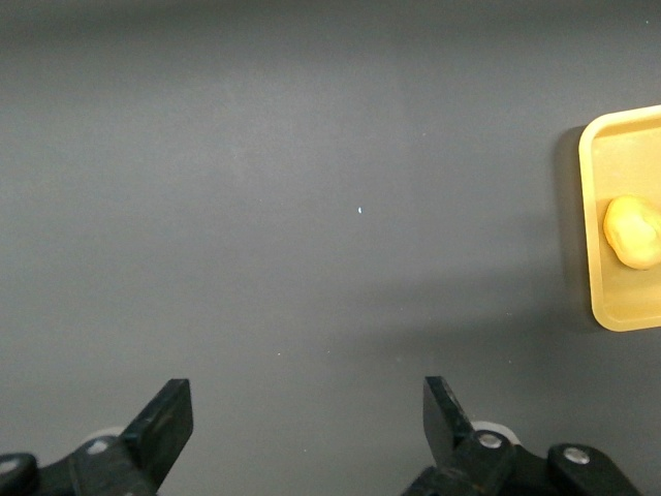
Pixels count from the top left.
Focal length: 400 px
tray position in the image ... (610, 311)
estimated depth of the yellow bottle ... not in frame
